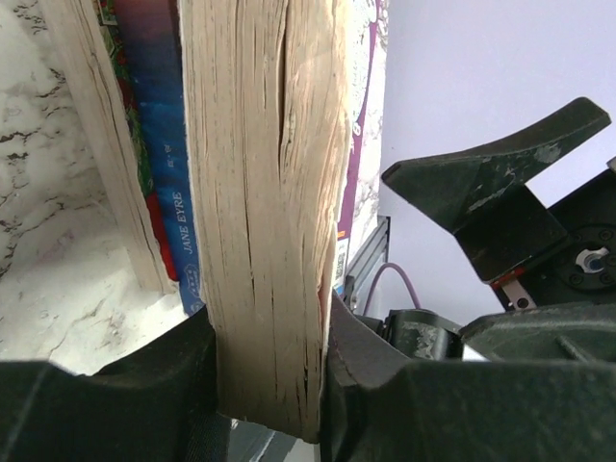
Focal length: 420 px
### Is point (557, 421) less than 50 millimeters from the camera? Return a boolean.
True

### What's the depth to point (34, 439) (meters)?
0.029 meters

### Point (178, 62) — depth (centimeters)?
14.9 centimeters

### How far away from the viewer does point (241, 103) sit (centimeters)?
8.0 centimeters

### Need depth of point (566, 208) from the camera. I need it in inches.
9.2 inches

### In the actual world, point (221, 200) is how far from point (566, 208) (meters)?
0.219 meters

